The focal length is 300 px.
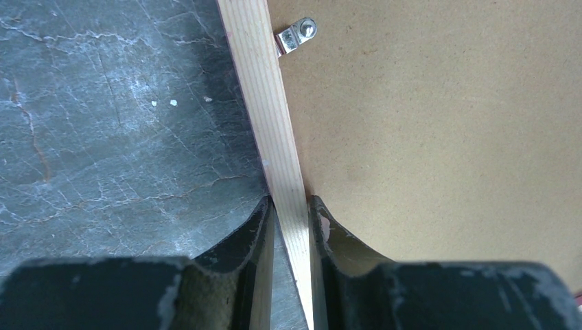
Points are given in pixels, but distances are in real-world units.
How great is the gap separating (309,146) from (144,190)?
0.08 meters

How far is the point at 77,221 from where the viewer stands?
0.441 ft

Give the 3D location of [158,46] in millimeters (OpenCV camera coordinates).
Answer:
(-51, -45, 110)

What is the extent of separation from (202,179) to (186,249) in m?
0.04

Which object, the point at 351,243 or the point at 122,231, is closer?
the point at 351,243

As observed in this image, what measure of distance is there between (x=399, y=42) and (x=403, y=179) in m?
0.07

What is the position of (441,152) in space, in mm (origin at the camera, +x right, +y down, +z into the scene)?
(82, -8, 165)

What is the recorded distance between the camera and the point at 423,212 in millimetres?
184

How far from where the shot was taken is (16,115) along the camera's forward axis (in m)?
0.11

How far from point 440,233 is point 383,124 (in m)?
0.10

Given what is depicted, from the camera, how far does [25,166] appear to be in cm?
11.7

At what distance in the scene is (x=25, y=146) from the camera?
0.11 metres

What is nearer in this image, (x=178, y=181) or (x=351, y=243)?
(x=351, y=243)

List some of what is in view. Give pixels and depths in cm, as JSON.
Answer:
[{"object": "pale wooden rail", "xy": [264, 89], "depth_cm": 11.6}, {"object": "metal clip", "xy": [296, 34], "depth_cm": 11.6}]

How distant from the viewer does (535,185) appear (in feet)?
0.65

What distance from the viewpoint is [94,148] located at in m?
0.12

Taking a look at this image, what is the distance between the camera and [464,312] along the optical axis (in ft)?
0.10

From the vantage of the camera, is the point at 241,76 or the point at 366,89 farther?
the point at 366,89
